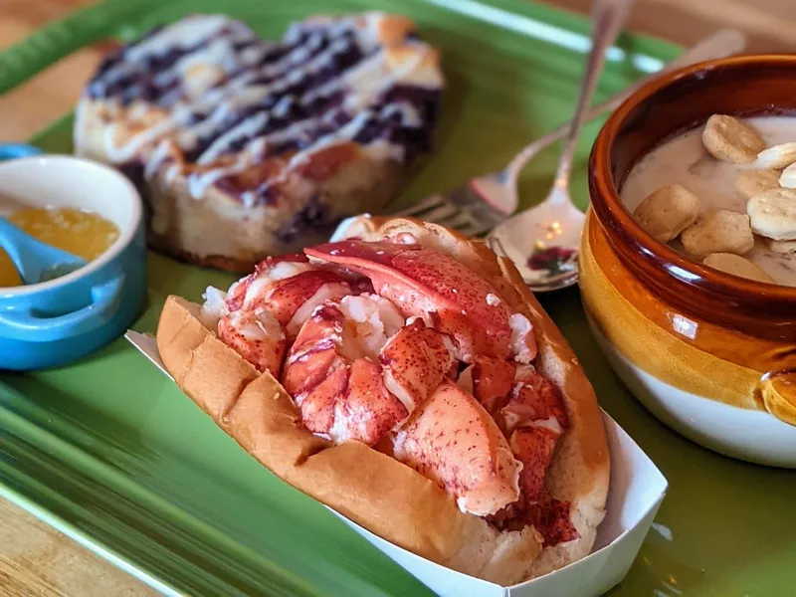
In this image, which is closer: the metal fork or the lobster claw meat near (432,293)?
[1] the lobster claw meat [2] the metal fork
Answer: 1
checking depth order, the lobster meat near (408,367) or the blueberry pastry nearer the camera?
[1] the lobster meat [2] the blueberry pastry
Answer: 1
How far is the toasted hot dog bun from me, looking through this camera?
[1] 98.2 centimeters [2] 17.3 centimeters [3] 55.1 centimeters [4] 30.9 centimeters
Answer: 4
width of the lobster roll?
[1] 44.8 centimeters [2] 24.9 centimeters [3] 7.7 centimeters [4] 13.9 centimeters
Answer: 3
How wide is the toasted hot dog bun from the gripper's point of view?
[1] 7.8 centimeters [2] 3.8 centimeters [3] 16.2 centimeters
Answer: 1
